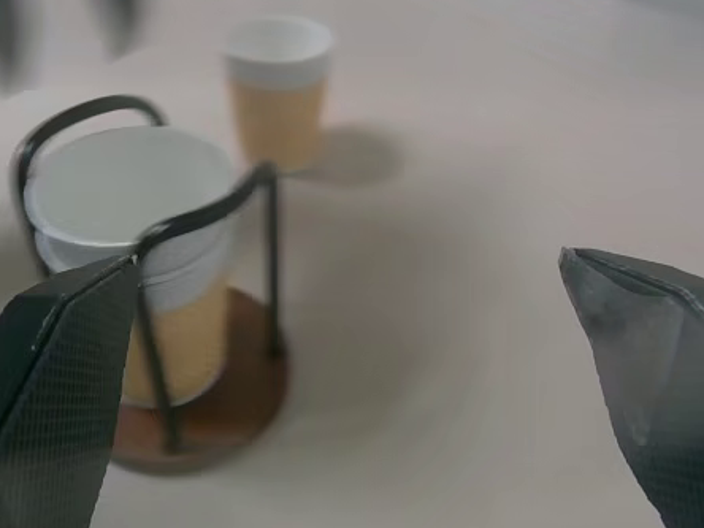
[request] What's the camera-distance offset of pixel x=135, y=455 beyond pixel x=598, y=365?
[reply] Close to 15.7 cm.
[request] please estimate depth for pixel x=668, y=514
[reply] 8.1 cm.
[request] how far away is pixel x=135, y=153 from pixel x=612, y=390
[reply] roughly 18.9 cm
[request] What is the distance between the camera and pixel x=102, y=382?
[reply] Estimated at 8.2 cm.
[request] From where the camera is, is pixel x=135, y=153 the more distant one compared to pixel x=612, y=390?
[reply] Yes
